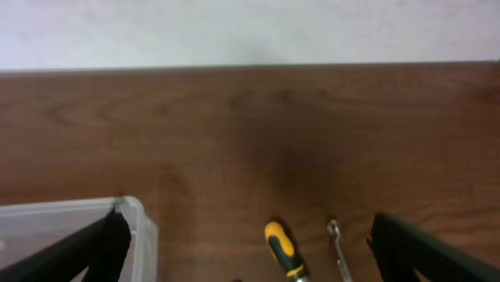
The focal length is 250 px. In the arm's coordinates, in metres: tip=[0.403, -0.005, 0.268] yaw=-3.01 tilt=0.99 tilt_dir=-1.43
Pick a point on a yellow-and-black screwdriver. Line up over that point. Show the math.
Yellow-and-black screwdriver: at (283, 250)
Where the gripper would land: (249, 280)
Gap right in the picture ≈ 0.044 m
Gap up in the picture ≈ 0.033 m
Picture right, in the arm's axes = (cos(yaw), sin(yaw)) = (cos(-3.01), sin(-3.01)) = (-0.991, -0.131)
Picture up, in the arm's axes = (-sin(yaw), cos(yaw)) = (0.131, -0.991)
Move = gap right * picture right + gap up * picture up = 0.044 * (-0.991, -0.131) + 0.033 * (0.131, -0.991) = (-0.039, -0.038) m
New position = tip + move = (0.403, -0.005) + (-0.039, -0.038) = (0.364, -0.043) m
Distance to move = sqrt((-0.039)^2 + (-0.038)^2) = 0.054 m
Lined up already (within 0.02 m)? 0.054 >= 0.02, so no
